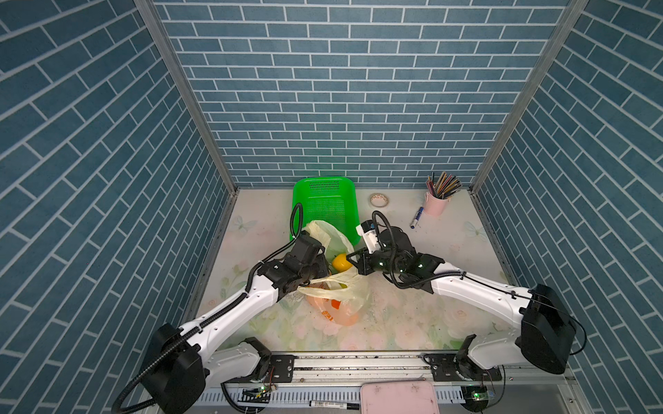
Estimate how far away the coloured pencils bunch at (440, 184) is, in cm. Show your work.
Real size ≈ 12.0 cm
Opposite edges: (430, 194), (451, 174)
Size in pixels = sqrt((451 - 430)^2 + (194 - 174)^2) = 29 px
Focal length ≈ 250 px
Distance from the camera = focal length * real size / size in pixels = 250 * 12.0 / 29 = 103.4 cm
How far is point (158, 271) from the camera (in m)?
0.772
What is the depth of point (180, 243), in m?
0.884
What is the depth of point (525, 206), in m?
0.933
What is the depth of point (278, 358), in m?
0.765
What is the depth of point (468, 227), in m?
1.099
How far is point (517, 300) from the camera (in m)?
0.460
